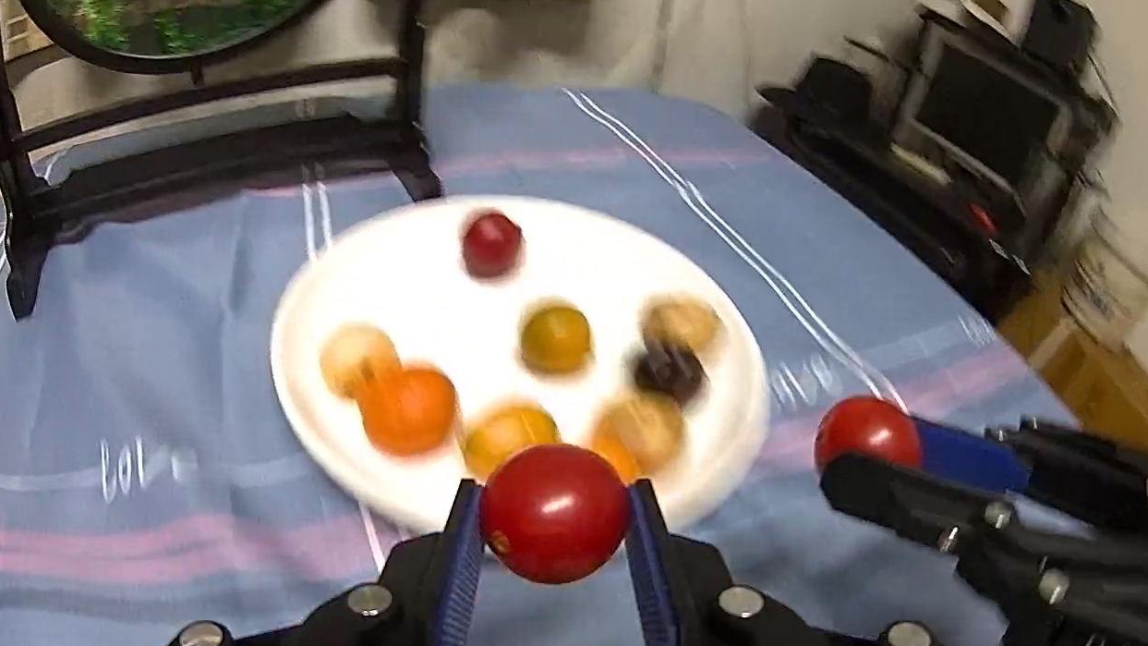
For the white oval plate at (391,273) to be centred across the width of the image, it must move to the right.
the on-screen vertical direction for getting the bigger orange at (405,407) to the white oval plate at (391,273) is up
